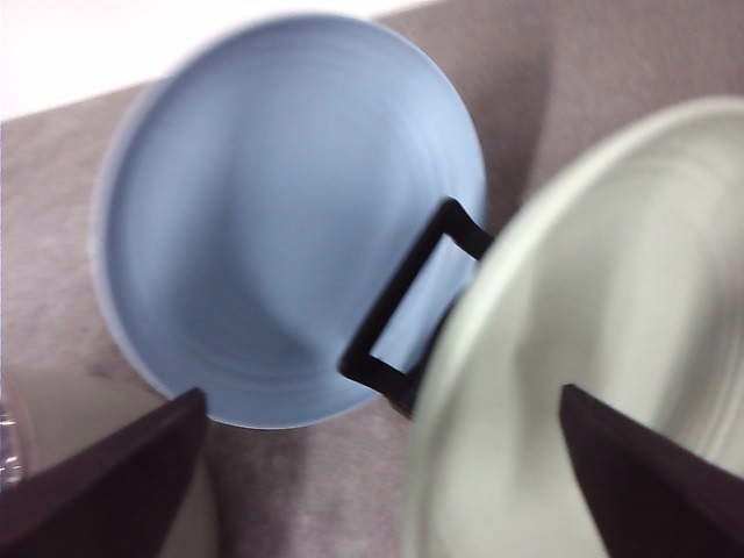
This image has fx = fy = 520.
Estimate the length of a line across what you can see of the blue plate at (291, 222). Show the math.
Real span ≈ 19.3 cm
Opposite edges: (165, 394), (390, 30)
Span in the image = √((390 − 165)² + (394 − 30)²) = 428 px
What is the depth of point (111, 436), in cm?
8.9
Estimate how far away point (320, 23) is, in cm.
22.8
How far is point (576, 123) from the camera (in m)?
0.336
